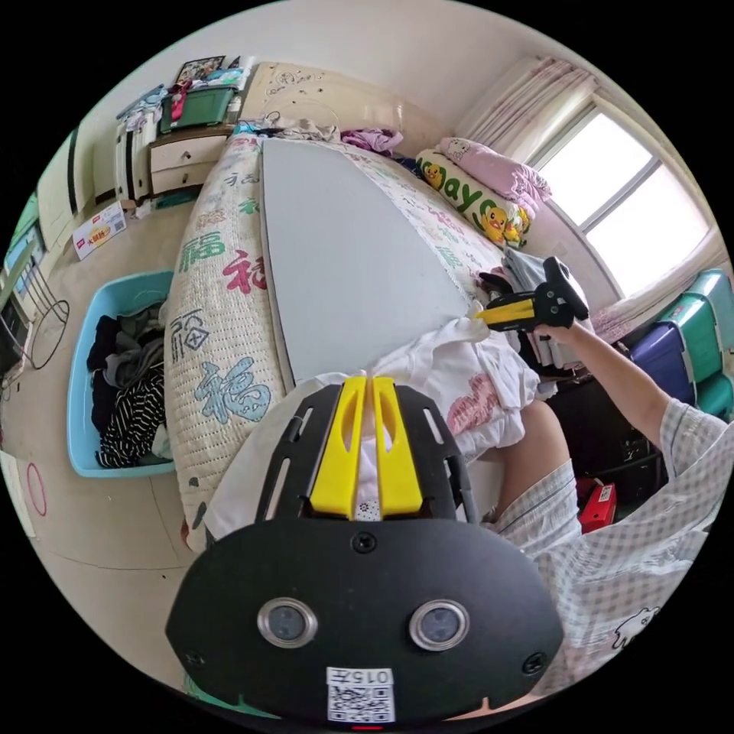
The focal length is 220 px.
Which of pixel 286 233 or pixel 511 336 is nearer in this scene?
pixel 286 233

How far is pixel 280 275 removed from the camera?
0.339 meters

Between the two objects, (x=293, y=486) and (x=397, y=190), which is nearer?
(x=293, y=486)

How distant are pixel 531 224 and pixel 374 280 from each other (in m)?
1.788

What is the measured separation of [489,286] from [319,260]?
64.0 centimetres

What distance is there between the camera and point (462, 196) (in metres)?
1.132

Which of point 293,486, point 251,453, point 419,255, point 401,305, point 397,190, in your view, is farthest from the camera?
point 397,190

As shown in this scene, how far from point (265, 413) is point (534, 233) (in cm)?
227.4

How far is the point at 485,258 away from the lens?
0.910 metres

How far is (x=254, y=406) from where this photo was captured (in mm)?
248

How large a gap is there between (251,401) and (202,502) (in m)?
0.144

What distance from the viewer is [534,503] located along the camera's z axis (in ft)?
1.187

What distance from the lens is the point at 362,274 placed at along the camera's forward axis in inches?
16.38

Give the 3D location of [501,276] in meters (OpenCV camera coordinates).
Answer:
(0.513, -0.378, 0.692)

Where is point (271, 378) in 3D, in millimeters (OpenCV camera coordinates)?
(-133, 7, 274)

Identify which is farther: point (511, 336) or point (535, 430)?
point (511, 336)

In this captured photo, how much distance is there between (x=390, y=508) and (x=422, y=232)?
2.819 ft

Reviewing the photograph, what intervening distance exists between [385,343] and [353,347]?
0.200 ft

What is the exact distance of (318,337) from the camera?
317 millimetres

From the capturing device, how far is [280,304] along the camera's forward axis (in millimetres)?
314

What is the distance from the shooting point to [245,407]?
0.241 m

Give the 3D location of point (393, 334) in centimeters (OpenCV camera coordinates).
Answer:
(4.4, -7.1, 38.0)

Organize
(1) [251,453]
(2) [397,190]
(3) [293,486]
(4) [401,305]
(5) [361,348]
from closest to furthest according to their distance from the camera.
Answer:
1. (3) [293,486]
2. (1) [251,453]
3. (5) [361,348]
4. (4) [401,305]
5. (2) [397,190]
